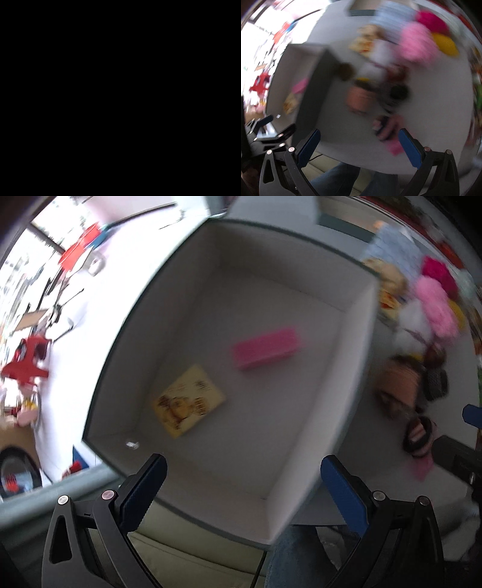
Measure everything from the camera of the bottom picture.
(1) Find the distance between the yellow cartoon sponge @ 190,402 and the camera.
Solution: 20.3 cm
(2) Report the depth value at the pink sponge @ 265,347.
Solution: 16.5 cm
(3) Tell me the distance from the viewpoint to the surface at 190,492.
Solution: 16.2 cm
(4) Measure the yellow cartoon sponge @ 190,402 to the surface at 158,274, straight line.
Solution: 14.2 cm
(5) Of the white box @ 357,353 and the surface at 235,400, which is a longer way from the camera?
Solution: the surface at 235,400
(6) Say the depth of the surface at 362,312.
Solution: 14.6 cm
